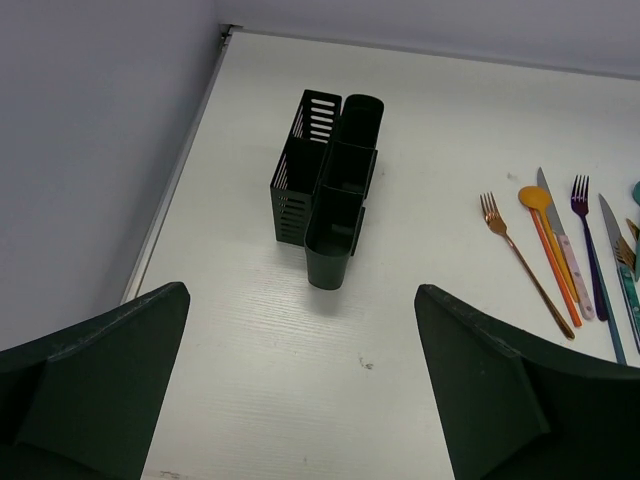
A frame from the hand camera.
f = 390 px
the surface at (492, 343) vs the surface at (556, 118) nearer camera ... the surface at (492, 343)
estimated 3D distance, the surface at (210, 422) to the surface at (531, 101) ... 68.0 cm
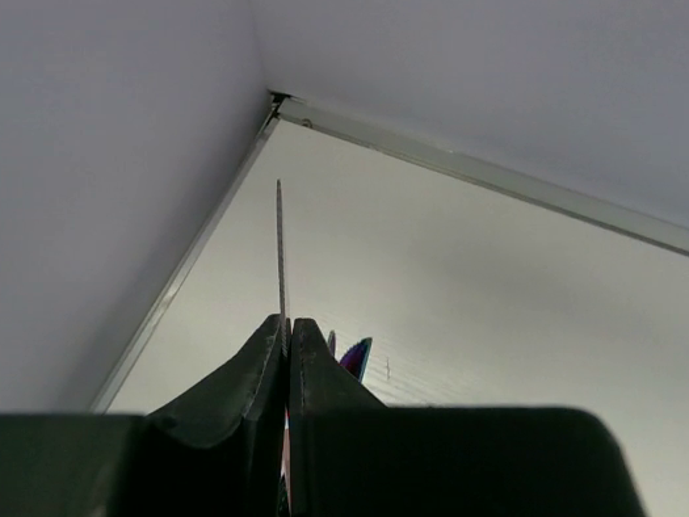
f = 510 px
estimated 3D distance, the surface at (177, 134) to the surface at (143, 311) ... 16.0 cm
